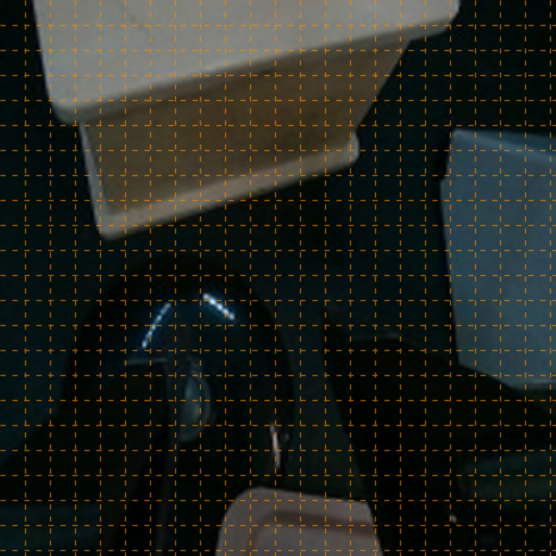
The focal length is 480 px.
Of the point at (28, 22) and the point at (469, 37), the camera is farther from the point at (469, 37).
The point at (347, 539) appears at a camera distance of 24 cm.
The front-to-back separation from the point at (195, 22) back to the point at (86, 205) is 9 cm.
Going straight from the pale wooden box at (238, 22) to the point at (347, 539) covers 19 cm.
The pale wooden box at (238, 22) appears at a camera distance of 16 cm.
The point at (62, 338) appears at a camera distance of 23 cm.
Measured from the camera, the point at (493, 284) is 25 cm away.
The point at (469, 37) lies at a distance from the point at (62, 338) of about 28 cm.
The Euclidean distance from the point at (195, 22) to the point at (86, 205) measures 12 cm.
